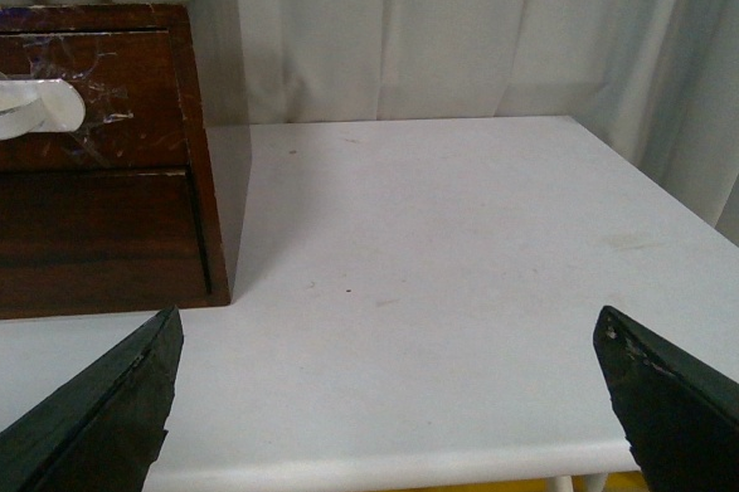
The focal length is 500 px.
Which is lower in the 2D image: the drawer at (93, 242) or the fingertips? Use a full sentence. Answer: The fingertips are lower in the 2D image.
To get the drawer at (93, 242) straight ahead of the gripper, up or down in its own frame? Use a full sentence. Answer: To aim directly at the drawer at (93, 242), the end effector must shift, in its own frame, down.
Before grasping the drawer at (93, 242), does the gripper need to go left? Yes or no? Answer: yes
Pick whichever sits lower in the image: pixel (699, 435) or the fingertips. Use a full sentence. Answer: Pixel (699, 435) is lower in the image.
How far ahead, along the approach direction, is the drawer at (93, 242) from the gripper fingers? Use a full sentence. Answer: Counting only the direction the gripper points, the drawer at (93, 242) is ahead of the jaw tips by 7.8 inches.
